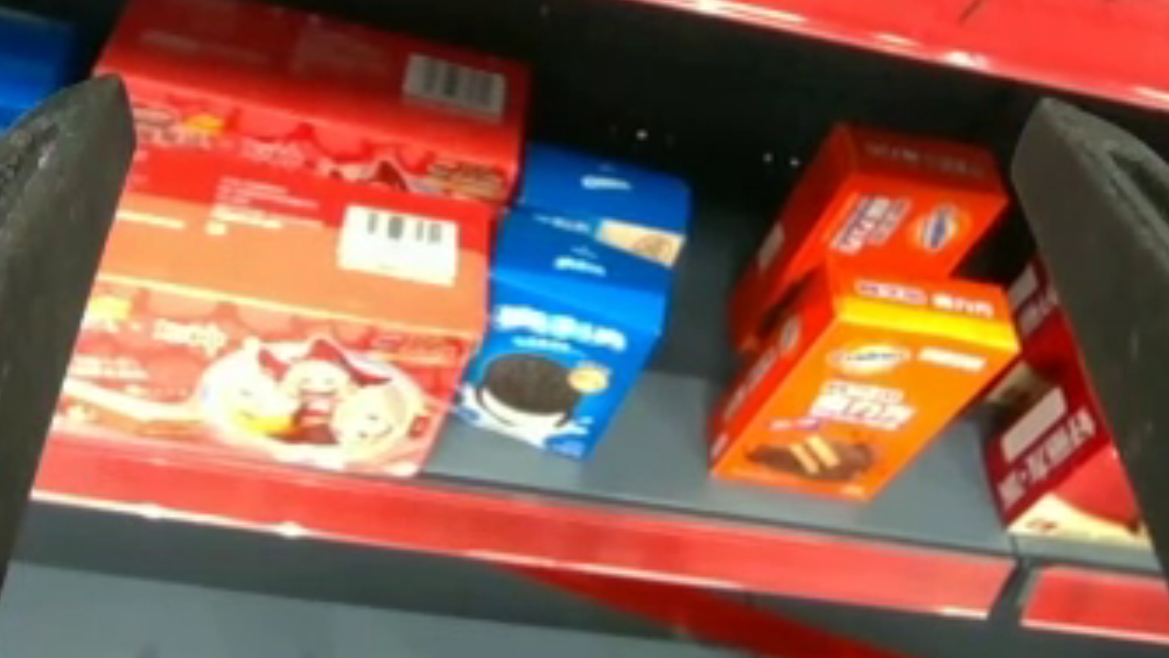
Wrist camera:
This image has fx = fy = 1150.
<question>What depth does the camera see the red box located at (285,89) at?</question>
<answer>636mm, roughly.</answer>
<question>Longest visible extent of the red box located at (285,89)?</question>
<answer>That's around 232mm.</answer>
